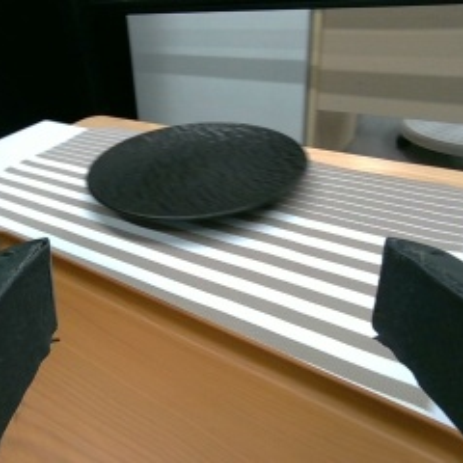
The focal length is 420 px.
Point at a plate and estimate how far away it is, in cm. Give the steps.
Location: (197, 168)
Endpoints: (89, 171), (305, 171)
Size in the image = 305 − 89 = 216 px
Physical size ≈ 20.1 cm
Distance from the camera = focal length × physical size ÷ size in the image = 420 × 20.1 ÷ 216 = 39.1 cm
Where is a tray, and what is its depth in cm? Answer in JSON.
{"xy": [157, 384], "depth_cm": 21.7}
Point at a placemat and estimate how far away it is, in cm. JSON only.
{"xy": [348, 251], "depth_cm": 29.8}
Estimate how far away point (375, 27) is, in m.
1.209
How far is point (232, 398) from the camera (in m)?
0.207
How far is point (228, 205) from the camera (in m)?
0.341
